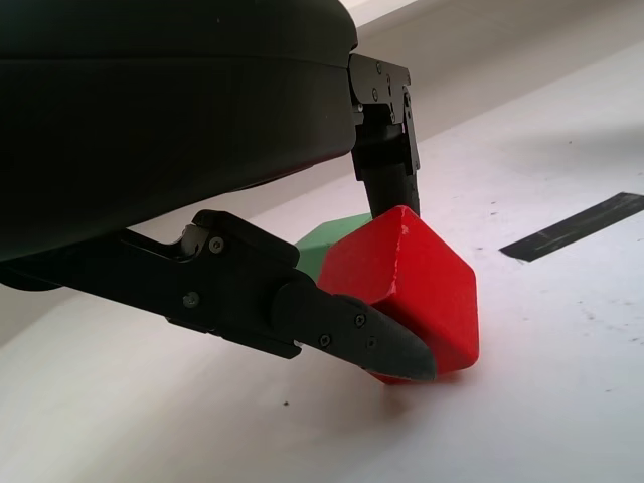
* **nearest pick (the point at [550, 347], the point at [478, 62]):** point at [550, 347]
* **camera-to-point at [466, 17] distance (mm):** 580
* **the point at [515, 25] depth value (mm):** 596
